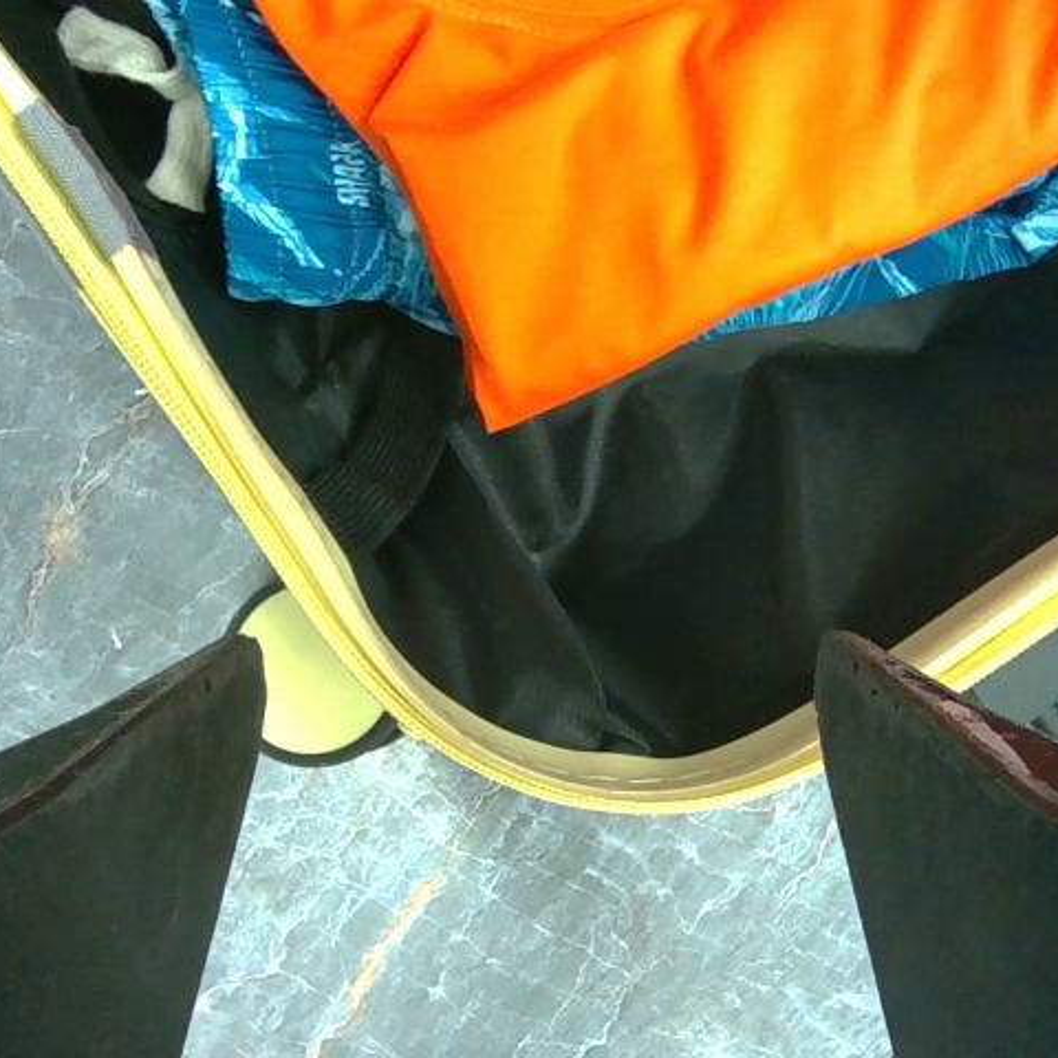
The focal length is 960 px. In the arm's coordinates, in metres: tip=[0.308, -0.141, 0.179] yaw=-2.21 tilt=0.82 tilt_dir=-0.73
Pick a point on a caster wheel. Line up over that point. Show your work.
Caster wheel: pixel (329, 721)
Going straight down, the gripper lands at: (502, 577)
Gap right in the image ~ -0.047 m
Gap up in the image ~ -0.040 m
Image right, in the arm's axes = (cos(yaw), sin(yaw)) = (cos(-2.21), sin(-2.21)) = (-0.597, -0.803)
Image up, in the arm's axes = (-sin(yaw), cos(yaw)) = (0.803, -0.597)
Move = gap right * image right + gap up * image up = -0.047 * (-0.597, -0.803) + (-0.040) * (0.803, -0.597) = (-0.004, 0.062) m
New position = tip + move = (0.308, -0.141) + (-0.004, 0.062) = (0.304, -0.079) m
Distance to move = sqrt((-0.004)**2 + 0.062**2) = 0.062 m
Lined up before the move (within 0.02 m)? 0.062 >= 0.02, so no
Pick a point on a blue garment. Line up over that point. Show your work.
Blue garment: pixel (322, 236)
Going straight down, the gripper lands at: (502, 577)
Gap right in the image ~ -0.044 m
Gap up in the image ~ 0.087 m
Image right, in the arm's axes = (cos(yaw), sin(yaw)) = (cos(-2.21), sin(-2.21)) = (-0.597, -0.803)
Image up, in the arm's axes = (-sin(yaw), cos(yaw)) = (0.803, -0.597)
Move = gap right * image right + gap up * image up = -0.044 * (-0.597, -0.803) + 0.087 * (0.803, -0.597) = (0.096, -0.017) m
New position = tip + move = (0.308, -0.141) + (0.096, -0.017) = (0.404, -0.158) m
Distance to move = sqrt(0.096**2 + (-0.017)**2) = 0.097 m
Lined up before the move (within 0.02 m)? 0.097 >= 0.02, so no
